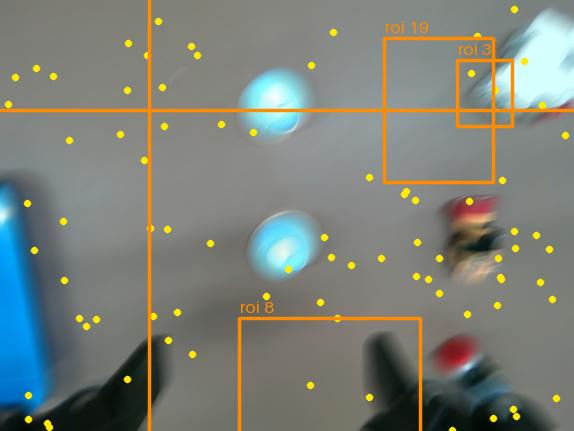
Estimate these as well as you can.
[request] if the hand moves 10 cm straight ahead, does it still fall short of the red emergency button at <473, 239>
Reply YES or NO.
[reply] YES
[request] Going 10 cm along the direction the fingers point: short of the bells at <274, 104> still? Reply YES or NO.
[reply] YES
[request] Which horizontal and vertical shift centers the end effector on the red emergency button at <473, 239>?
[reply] 19.3 cm to the right, 1.7 cm up
